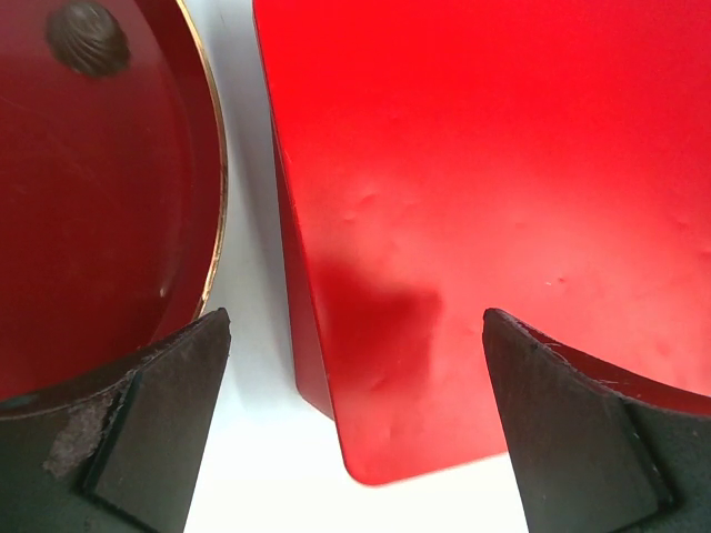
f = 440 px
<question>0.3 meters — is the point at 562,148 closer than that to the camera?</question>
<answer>yes</answer>
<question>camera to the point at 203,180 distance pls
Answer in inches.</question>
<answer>7.6</answer>
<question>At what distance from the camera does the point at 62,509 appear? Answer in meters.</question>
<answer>0.070</answer>
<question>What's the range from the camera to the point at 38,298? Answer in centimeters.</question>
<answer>17.3</answer>
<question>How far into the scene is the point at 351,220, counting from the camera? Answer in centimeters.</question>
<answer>16.0</answer>
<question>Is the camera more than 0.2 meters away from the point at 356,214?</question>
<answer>no</answer>
